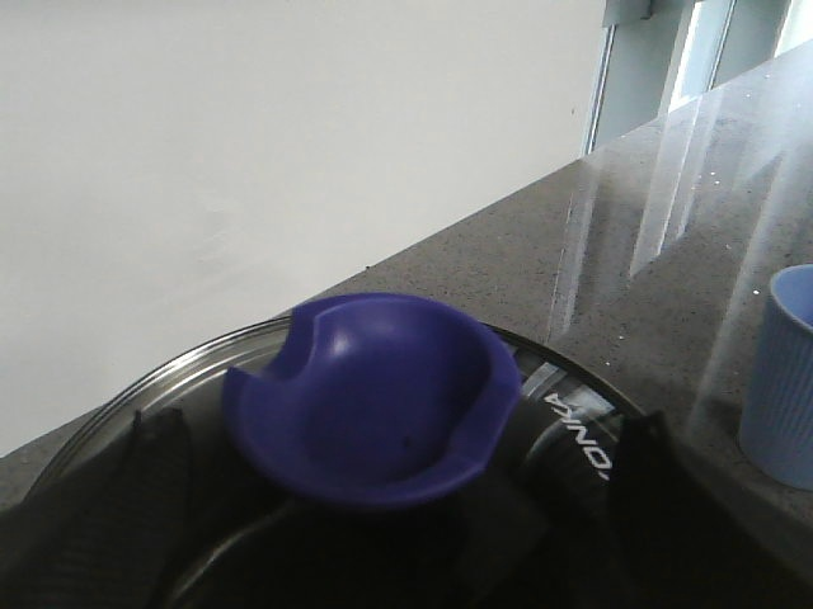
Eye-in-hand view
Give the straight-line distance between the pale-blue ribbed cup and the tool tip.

0.296 m.

